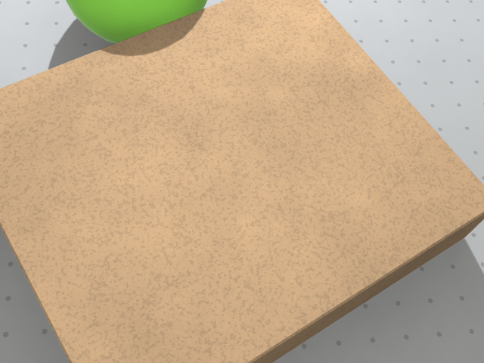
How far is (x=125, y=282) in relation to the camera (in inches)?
9.03

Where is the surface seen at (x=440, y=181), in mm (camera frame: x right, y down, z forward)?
(85, 0, 267)

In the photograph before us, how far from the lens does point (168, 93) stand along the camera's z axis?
0.897 ft

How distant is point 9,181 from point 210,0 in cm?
16.8

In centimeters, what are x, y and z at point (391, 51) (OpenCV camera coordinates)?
(8.4, -7.4, 35.0)

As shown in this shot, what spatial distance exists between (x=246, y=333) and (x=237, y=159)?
7.4cm

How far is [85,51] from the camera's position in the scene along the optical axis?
32.6 cm

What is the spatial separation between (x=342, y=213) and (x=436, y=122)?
10.7 cm

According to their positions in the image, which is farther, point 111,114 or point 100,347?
point 111,114

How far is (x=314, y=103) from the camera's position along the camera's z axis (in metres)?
0.280

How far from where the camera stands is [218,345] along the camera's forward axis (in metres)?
0.222

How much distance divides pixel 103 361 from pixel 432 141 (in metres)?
0.167

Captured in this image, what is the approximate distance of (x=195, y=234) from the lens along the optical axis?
24.2 cm

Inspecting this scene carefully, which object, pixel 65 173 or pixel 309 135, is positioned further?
pixel 309 135

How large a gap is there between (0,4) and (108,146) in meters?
0.136

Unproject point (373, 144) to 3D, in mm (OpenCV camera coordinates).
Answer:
(58, -16, 272)

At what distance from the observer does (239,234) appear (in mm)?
244

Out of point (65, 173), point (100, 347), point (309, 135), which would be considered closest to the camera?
point (100, 347)

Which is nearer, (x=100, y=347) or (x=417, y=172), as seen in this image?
(x=100, y=347)

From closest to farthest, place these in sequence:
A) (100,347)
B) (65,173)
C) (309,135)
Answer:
(100,347) → (65,173) → (309,135)

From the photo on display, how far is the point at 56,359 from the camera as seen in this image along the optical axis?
24.9 centimetres

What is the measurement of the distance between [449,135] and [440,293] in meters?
0.089

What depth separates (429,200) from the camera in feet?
0.857
